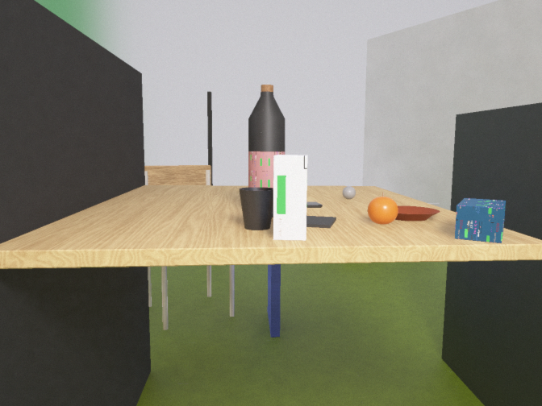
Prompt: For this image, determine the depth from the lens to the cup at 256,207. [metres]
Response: 0.88 m.

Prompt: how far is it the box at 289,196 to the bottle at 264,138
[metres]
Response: 0.28 m.

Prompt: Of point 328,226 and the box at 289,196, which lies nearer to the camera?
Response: The box at 289,196.

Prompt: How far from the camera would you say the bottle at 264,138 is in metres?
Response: 1.03 m.

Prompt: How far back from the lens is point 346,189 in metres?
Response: 1.40 m.

